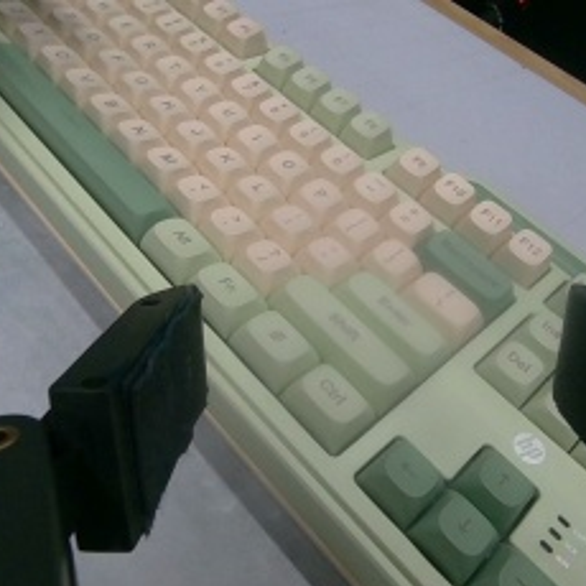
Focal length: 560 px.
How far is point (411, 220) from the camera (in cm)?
20.5
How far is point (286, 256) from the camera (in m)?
0.182
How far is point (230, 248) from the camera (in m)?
0.181
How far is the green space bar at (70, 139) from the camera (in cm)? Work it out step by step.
True size ≈ 1.7 cm
Endpoints: (54, 155), (90, 121)
Size in the image = √((90 − 54)² + (155 − 121)²) = 50 px
Distance from the camera = focal length × true size / size in the image = 560 × 1.7 / 50 = 19.0 cm
